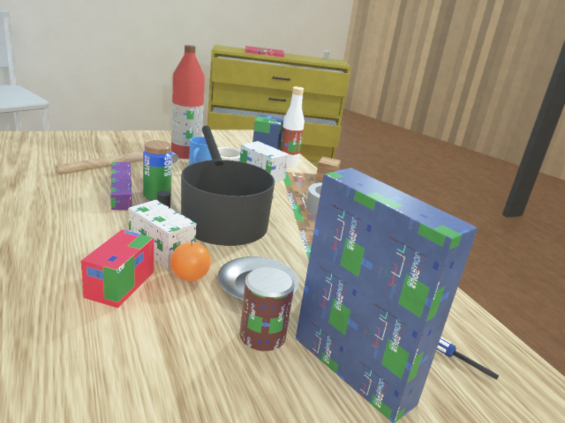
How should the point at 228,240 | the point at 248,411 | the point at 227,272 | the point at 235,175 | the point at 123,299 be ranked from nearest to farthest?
the point at 248,411 → the point at 123,299 → the point at 227,272 → the point at 228,240 → the point at 235,175

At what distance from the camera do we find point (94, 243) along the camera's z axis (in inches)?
37.79

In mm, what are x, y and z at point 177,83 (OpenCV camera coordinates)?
(-288, -351, 1335)

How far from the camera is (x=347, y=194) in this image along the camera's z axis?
24.84 inches

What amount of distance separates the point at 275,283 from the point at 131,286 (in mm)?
266

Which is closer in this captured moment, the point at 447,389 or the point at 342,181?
the point at 342,181

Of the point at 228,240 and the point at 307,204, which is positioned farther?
the point at 307,204

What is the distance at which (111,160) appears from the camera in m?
1.296

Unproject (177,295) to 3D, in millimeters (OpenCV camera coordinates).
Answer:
(-181, 146, 845)

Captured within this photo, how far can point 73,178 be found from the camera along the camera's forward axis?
3.984 ft

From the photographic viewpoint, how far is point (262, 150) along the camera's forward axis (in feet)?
4.419

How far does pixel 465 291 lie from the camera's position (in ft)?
7.400

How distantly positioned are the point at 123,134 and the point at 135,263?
84.3 centimetres

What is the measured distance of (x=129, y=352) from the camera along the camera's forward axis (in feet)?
2.332

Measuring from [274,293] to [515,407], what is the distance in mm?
387

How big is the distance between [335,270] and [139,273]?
0.360 metres

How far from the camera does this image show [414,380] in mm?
636
